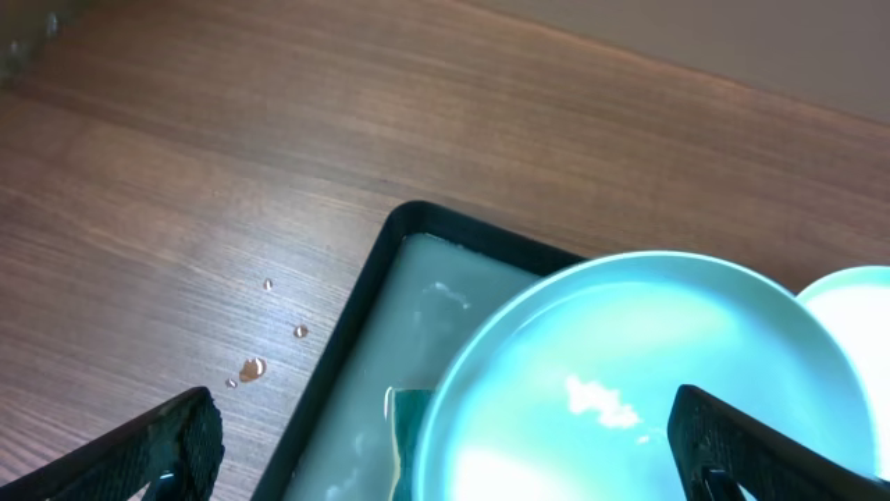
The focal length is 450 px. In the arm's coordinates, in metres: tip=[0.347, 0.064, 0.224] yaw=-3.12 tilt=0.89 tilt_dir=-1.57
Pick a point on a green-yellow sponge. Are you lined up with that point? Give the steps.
Green-yellow sponge: at (405, 434)
Going straight down, the gripper lands at: (431, 445)
Offset right in the picture ≈ -0.017 m
Offset up in the picture ≈ 0.005 m
Picture right, in the arm's axes = (cos(yaw), sin(yaw)) = (cos(-3.12), sin(-3.12)) = (-1.000, -0.022)
Picture up, in the arm's axes = (-sin(yaw), cos(yaw)) = (0.022, -1.000)
Move = offset right · picture right + offset up · picture up = -0.017 · (-1.000, -0.022) + 0.005 · (0.022, -1.000) = (0.017, -0.005) m
Goal = tip + move = (0.347, 0.064) + (0.017, -0.005) = (0.364, 0.059) m
Length of the move = √(0.017² + (-0.005)²) = 0.018 m
Lined up (within 0.02 m)? 0.018 < 0.02, so yes
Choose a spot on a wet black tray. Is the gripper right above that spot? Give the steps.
Wet black tray: at (365, 298)
Going straight down, the gripper lands at: (431, 445)
Offset right in the picture ≈ -0.051 m
Offset up in the picture ≈ 0.098 m
Picture right, in the arm's axes = (cos(yaw), sin(yaw)) = (cos(-3.12), sin(-3.12)) = (-1.000, -0.022)
Picture up, in the arm's axes = (-sin(yaw), cos(yaw)) = (0.022, -1.000)
Move = offset right · picture right + offset up · picture up = -0.051 · (-1.000, -0.022) + 0.098 · (0.022, -1.000) = (0.053, -0.097) m
Goal = tip + move = (0.347, 0.064) + (0.053, -0.097) = (0.400, -0.033) m
Length of the move = √(0.053² + (-0.097)²) = 0.111 m
Lined up (within 0.02 m)? 0.111 ≥ 0.02, so no
